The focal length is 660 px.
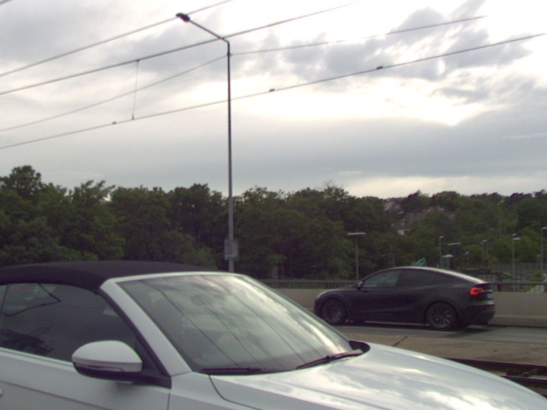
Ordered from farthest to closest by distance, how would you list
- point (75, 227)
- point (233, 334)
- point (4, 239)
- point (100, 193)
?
point (100, 193)
point (75, 227)
point (4, 239)
point (233, 334)

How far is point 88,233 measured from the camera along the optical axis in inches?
2580

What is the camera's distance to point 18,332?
4.56 m

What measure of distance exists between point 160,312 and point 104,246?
6352cm

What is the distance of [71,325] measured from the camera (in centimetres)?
412

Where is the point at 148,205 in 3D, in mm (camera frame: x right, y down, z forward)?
(-13625, -35, 71353)

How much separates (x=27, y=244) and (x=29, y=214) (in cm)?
625

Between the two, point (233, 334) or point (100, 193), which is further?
point (100, 193)

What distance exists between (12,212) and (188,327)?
58.6 m

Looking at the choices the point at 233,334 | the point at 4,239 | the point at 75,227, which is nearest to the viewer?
the point at 233,334

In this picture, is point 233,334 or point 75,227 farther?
point 75,227

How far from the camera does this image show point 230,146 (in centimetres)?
2730

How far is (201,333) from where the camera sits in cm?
407

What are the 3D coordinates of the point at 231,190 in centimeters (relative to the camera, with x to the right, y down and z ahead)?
(-177, -56, 2702)

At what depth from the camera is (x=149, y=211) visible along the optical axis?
70.7m

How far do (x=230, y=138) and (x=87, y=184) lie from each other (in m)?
40.6

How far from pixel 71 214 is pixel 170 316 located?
2427 inches

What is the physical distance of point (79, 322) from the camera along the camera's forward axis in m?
4.14

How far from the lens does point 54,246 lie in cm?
5680

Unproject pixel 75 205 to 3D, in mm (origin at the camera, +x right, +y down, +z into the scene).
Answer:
(-19538, -96, 63358)

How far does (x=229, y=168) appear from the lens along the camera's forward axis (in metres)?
27.2

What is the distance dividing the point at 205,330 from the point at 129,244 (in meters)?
68.7

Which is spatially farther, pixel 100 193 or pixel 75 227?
pixel 100 193
